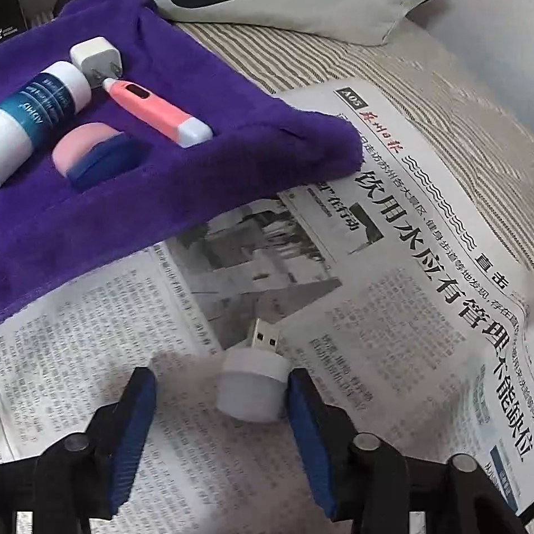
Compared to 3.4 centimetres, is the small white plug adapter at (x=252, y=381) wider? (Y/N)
N

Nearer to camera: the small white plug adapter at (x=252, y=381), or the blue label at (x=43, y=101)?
The small white plug adapter, I think.

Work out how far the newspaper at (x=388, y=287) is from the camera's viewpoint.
Approximately 14.5 centimetres.

